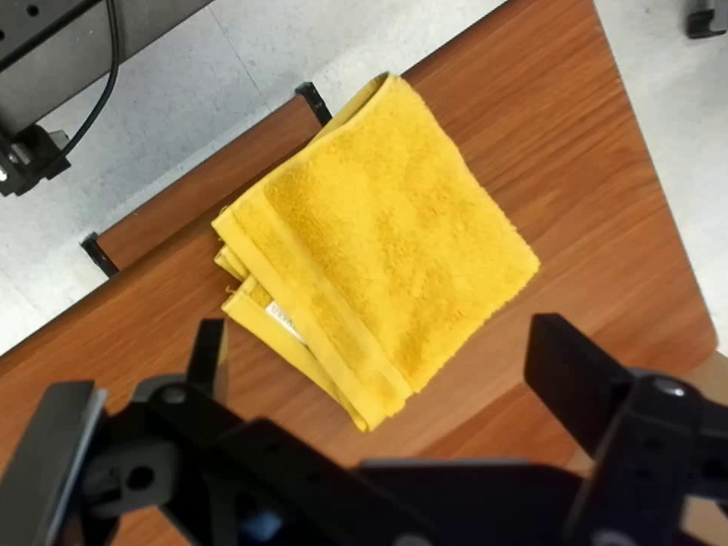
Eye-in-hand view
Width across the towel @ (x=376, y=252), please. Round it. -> About 18 centimetres
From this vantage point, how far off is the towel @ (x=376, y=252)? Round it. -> About 38 centimetres
